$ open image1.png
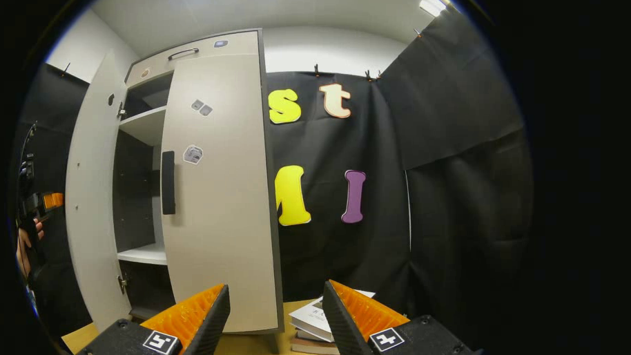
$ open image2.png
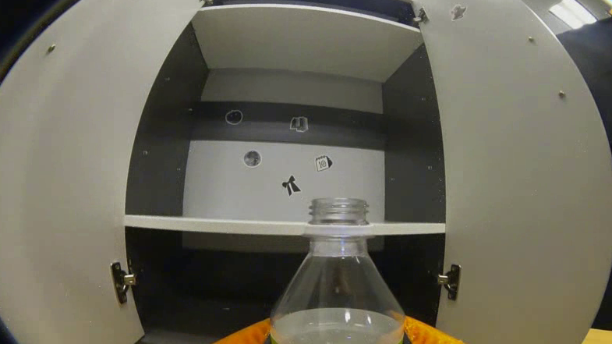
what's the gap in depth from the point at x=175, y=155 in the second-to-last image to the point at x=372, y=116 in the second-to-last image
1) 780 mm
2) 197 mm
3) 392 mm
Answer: 1
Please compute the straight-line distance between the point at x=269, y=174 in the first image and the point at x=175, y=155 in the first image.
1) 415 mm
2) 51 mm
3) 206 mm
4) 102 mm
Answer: 3
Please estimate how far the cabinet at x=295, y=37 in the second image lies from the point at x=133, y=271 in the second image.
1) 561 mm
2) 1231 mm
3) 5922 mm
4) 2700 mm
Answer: 1
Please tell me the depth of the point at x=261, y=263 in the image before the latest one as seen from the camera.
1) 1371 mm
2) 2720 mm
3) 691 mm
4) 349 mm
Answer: 4
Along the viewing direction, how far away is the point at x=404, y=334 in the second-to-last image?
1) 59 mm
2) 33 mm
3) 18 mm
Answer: 1
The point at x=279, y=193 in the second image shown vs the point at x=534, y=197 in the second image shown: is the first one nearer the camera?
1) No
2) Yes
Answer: 1
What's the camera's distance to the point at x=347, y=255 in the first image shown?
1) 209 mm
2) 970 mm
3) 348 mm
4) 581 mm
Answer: 2
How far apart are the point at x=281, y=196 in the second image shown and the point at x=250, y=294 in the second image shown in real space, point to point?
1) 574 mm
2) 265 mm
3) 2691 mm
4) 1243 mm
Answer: 2
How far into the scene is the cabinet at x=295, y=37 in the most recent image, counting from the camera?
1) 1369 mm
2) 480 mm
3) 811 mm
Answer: 2
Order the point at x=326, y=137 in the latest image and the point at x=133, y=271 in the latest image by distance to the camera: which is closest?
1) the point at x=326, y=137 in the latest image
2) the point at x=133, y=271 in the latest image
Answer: 2
